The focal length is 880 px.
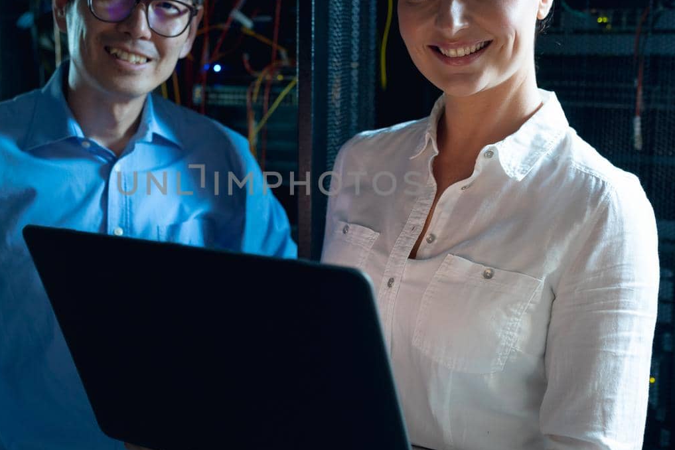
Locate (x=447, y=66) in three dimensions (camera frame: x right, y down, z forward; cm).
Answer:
(14, -20, 112)

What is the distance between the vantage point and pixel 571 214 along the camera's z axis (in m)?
1.03

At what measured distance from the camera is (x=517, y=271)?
1.06m

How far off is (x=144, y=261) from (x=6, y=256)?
0.60 metres

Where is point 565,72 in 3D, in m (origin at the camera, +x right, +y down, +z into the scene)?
(0.40, -0.27, 1.57)

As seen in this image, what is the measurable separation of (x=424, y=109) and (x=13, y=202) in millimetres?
736

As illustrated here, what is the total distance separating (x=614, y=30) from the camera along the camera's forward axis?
1.52 meters

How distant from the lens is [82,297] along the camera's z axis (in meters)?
0.92

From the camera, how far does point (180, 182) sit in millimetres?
1484

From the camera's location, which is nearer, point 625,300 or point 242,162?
point 625,300

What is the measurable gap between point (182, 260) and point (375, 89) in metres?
0.83

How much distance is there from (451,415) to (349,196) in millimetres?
362

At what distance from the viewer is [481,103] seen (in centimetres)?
118

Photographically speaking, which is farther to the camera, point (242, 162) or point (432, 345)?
point (242, 162)

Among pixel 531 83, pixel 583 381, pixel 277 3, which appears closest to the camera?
pixel 583 381

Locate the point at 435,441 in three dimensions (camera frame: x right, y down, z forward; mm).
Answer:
(119, 264, 1111)

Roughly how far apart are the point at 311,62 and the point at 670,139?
2.03ft

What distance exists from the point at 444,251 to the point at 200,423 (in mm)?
394

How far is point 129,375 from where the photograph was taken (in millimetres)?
941

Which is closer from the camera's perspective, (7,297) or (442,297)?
(442,297)

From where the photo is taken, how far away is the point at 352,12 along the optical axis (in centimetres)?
144

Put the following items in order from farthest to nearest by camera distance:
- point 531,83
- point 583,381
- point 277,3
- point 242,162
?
point 277,3 > point 242,162 > point 531,83 > point 583,381

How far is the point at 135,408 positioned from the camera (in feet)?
3.15
